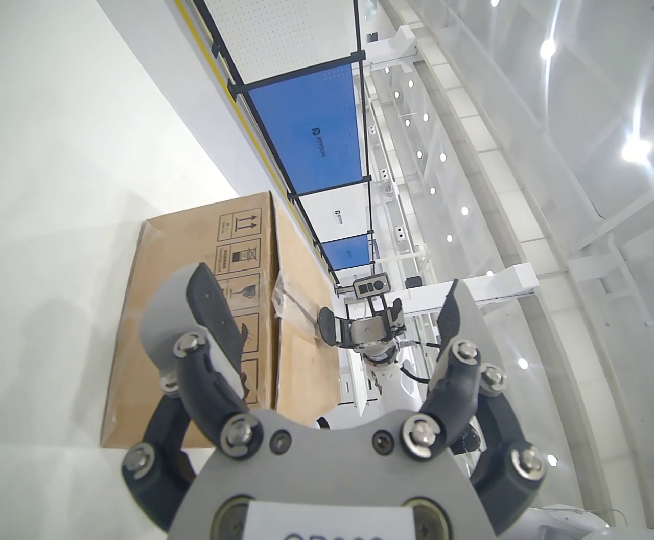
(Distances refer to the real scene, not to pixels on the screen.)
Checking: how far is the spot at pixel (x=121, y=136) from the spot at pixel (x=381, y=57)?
303.6 inches.

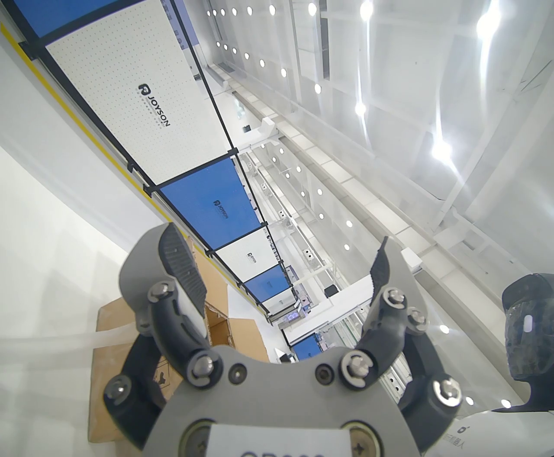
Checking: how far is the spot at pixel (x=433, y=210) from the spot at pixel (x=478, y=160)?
56.7 inches.

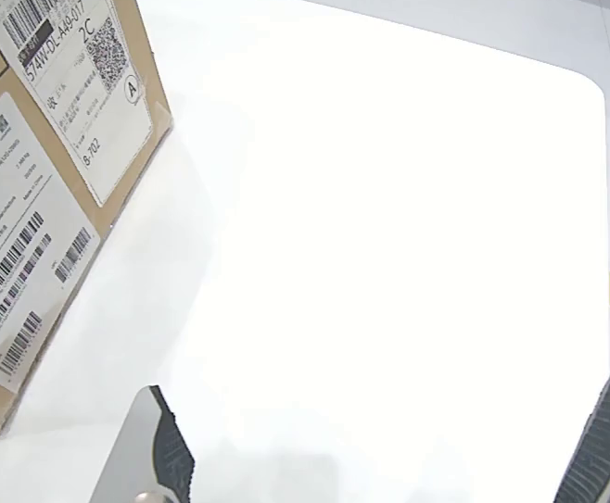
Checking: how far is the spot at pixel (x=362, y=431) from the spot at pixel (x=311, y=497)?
1.6 inches.

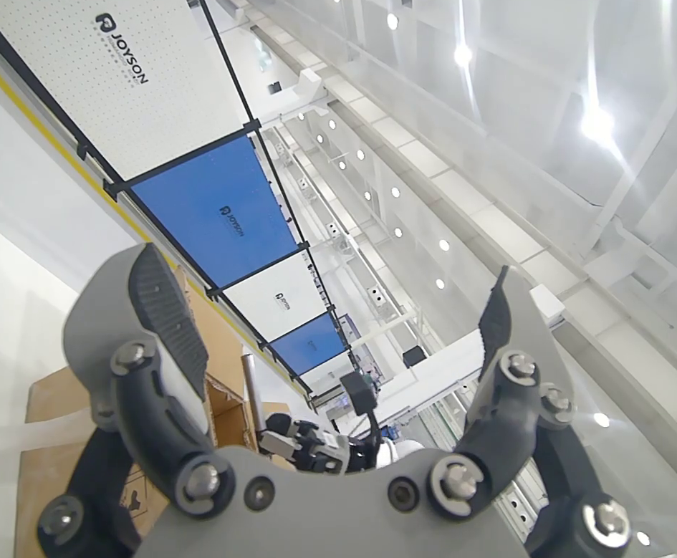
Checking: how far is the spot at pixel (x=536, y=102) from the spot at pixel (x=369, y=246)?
160.5 inches.

